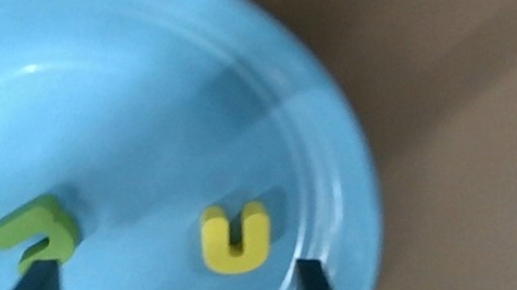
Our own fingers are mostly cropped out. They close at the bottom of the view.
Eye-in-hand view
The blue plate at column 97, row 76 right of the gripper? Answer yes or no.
no
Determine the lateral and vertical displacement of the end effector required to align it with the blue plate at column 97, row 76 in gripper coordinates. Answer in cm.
It's 2.6cm to the left and 5.8cm up in the gripper's frame.
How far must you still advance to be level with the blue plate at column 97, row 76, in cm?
2.1cm more.
